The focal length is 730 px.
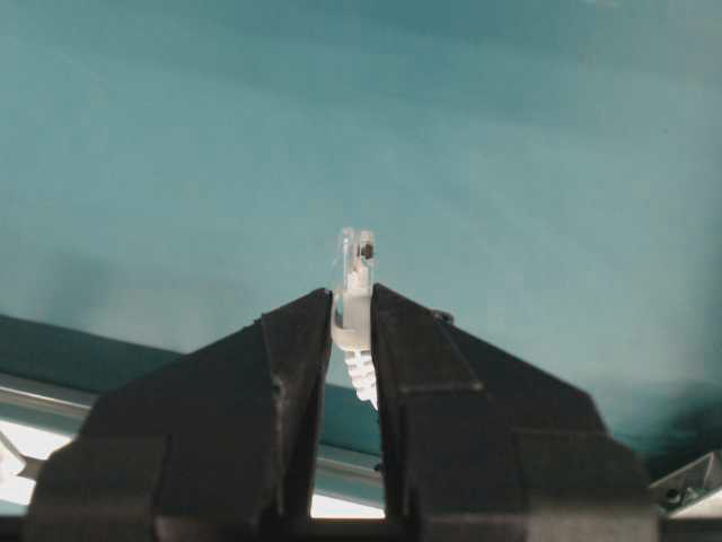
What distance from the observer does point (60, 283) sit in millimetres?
249

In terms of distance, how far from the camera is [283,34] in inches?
8.59

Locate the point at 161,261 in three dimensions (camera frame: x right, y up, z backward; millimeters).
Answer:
(-64, 7, -241)

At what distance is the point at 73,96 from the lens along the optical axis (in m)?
0.233

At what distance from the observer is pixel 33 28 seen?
0.753 ft

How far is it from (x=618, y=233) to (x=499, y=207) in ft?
0.118

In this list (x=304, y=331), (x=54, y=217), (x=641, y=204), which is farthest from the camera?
(x=54, y=217)

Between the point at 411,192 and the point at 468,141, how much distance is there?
0.023m

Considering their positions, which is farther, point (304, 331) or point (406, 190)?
point (406, 190)

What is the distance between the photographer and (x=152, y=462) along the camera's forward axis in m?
0.073

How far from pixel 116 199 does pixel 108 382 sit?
6.5 centimetres

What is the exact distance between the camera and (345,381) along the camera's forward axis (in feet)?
0.793

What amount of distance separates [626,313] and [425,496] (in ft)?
0.559

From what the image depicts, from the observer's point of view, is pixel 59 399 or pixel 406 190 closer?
pixel 406 190

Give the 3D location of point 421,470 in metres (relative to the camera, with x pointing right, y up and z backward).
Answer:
(0.007, -0.019, -0.074)

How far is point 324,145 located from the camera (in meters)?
0.224

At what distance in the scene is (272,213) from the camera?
9.13 inches
